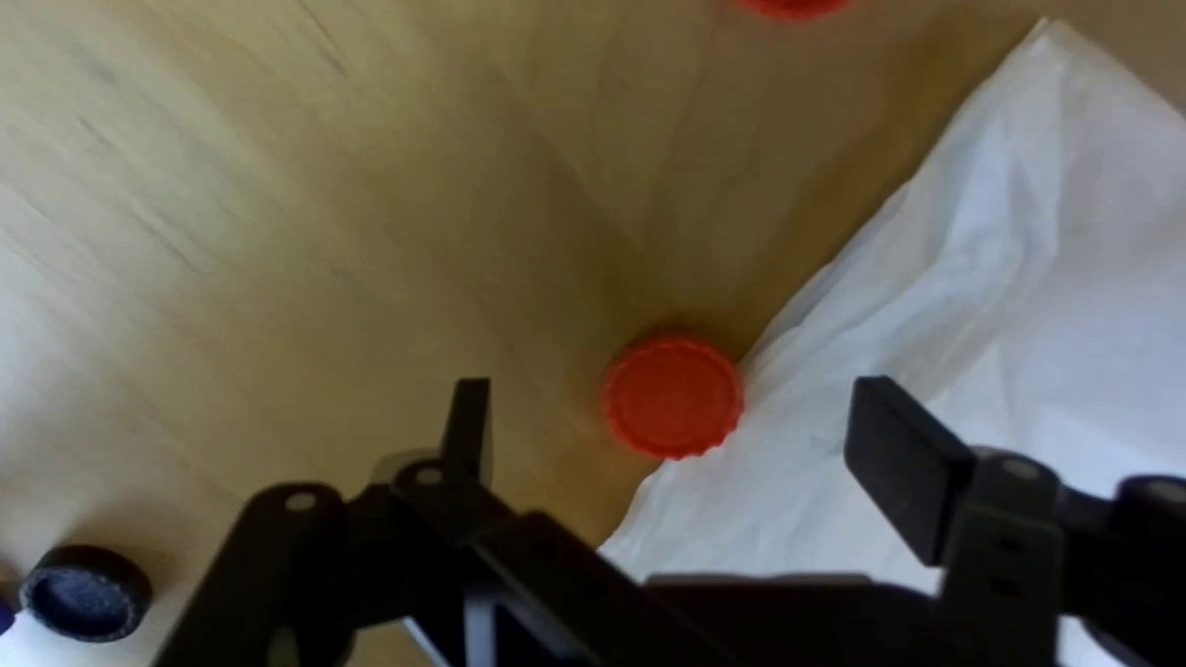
How wide does the hand have to open to take the red disc seen at [674, 394]?

3.3 cm.

Could you tell me how far apart the white napkin seen at [1052, 301] and the black disc seen at [86, 594] really are?

25.4 cm.

How far is the white napkin seen at [1052, 301] from me, looking through this camera?

16.8 cm.

